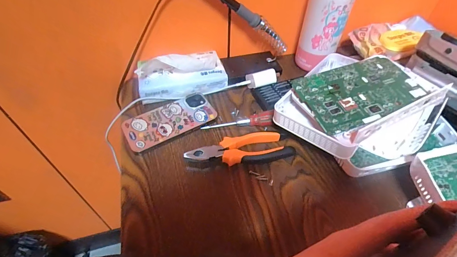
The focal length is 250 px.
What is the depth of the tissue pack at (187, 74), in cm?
44.6
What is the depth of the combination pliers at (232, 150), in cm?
37.3
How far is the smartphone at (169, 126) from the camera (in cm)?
41.7
